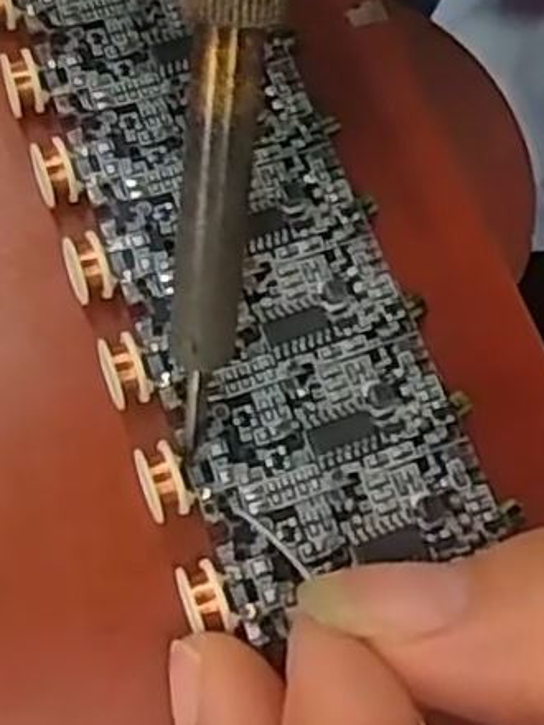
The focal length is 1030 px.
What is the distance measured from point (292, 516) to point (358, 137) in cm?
6.1

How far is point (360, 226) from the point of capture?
15.2 cm

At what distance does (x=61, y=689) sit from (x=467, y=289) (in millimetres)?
81

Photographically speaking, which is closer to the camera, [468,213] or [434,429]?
[434,429]

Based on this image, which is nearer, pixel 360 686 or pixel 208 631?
pixel 360 686

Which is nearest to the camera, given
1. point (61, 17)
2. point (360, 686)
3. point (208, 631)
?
point (360, 686)

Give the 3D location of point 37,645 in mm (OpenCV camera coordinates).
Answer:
(-30, 36, 135)

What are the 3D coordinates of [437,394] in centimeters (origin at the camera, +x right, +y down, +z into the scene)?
(2.3, 0.4, 14.7)

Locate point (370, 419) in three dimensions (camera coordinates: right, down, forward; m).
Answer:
(0.013, 0.007, 0.144)

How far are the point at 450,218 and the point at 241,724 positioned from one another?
3.27 inches

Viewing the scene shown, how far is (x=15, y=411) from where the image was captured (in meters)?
0.141

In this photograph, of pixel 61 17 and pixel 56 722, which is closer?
pixel 56 722

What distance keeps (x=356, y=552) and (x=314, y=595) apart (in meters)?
0.019

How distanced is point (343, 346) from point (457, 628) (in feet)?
0.147

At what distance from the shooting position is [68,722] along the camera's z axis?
0.133m

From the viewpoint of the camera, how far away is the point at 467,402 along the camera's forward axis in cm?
15.1

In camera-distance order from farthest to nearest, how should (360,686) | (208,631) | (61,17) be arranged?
(61,17) → (208,631) → (360,686)

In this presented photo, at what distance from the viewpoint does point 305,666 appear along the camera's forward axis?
0.113 metres

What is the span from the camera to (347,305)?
14.9cm

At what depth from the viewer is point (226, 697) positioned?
12.1cm

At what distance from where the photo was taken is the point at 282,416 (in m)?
0.143

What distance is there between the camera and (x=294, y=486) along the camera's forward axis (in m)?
0.140
